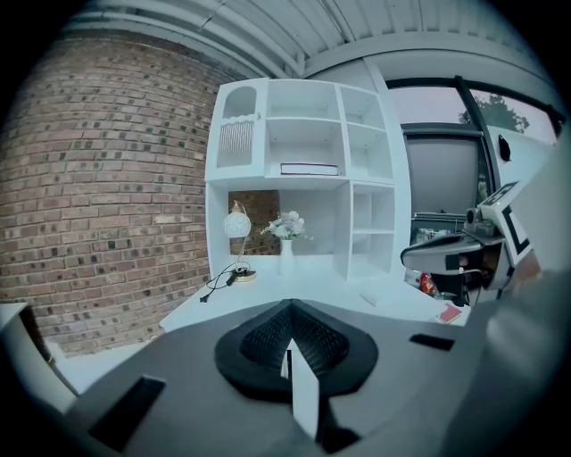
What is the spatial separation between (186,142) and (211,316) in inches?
38.18

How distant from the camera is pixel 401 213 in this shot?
2.359ft

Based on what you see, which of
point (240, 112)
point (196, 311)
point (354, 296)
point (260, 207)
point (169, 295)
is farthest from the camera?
point (260, 207)

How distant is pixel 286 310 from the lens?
94 mm

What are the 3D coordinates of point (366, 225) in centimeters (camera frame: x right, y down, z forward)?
(52.8, -3.9, 84.1)

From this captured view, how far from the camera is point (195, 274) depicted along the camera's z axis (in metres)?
0.762

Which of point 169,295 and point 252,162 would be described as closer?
point 252,162

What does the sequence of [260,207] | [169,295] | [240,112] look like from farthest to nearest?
[260,207] > [169,295] > [240,112]

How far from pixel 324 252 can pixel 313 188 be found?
611 millimetres

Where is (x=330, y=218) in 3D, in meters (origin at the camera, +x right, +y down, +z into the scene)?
(0.364, -0.111, 1.131)

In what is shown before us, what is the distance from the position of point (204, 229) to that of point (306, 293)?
0.739 meters

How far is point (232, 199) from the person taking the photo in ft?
3.117

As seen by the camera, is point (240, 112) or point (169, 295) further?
point (169, 295)

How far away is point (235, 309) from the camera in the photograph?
417 millimetres

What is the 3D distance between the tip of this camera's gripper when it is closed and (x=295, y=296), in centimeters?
45.7

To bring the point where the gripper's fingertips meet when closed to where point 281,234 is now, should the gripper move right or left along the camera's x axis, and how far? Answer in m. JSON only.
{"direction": "left", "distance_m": 0.043}

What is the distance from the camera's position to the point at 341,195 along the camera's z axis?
703mm

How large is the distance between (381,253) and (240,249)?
3.281 ft

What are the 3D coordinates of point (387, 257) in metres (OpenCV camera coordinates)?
(0.568, 0.152, 0.663)

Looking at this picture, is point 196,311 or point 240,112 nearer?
point 196,311

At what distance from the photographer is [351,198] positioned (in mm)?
599

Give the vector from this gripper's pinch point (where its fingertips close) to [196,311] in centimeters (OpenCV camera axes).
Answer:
(-32.9, 22.8, 26.8)

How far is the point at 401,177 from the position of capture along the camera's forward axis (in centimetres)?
69.4

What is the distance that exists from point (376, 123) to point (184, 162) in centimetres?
121.5

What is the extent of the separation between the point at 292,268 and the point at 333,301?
0.987ft

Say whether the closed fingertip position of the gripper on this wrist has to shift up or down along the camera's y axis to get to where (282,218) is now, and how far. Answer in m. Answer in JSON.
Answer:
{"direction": "up", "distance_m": 0.121}

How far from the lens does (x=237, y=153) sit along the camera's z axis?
0.562 metres
